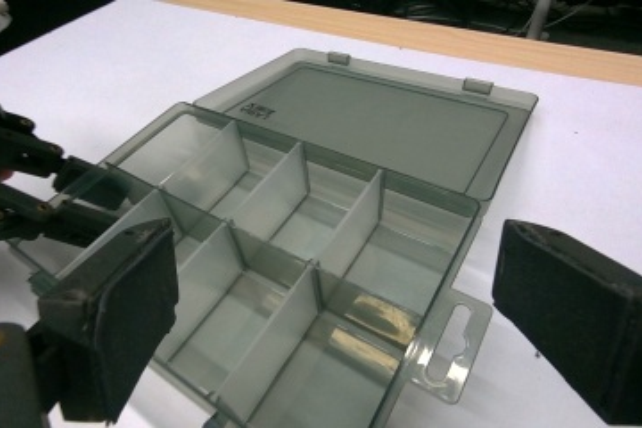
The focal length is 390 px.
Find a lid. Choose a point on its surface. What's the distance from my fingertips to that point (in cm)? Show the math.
Where the fingertips would meet: pixel (330, 242), depth ≈ 11.2 cm
Lid: pixel (430, 125), depth ≈ 27.0 cm
Ahead = object depth − fingertip depth = 27.0 − 11.2 = 15.8 cm
Right of the fingertips ≈ 8.3 cm
Down from the fingertips ≈ -7.0 cm
Straight-line distance = √(ahead² + right² + down²) = √(15.8² + 8.3² + (-7.0)²) = 19.2 cm
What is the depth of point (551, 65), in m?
0.340
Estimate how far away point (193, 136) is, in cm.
26.5
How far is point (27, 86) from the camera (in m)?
0.380
